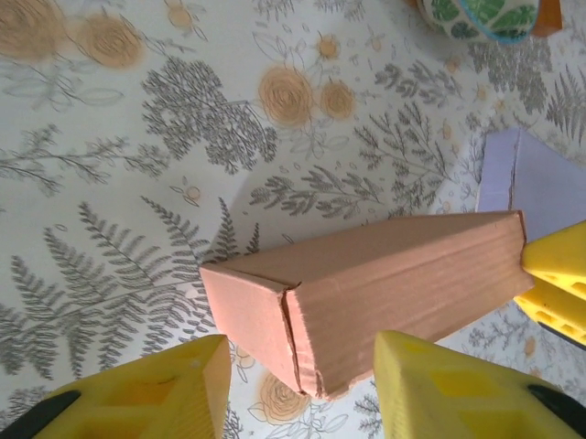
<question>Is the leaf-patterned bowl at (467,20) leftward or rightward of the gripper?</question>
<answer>right</answer>
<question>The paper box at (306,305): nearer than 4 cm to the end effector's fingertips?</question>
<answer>yes</answer>
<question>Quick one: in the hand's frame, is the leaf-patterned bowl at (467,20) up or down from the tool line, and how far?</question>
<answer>90 mm up</answer>
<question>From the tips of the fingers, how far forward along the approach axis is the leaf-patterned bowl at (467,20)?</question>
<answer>226 mm</answer>
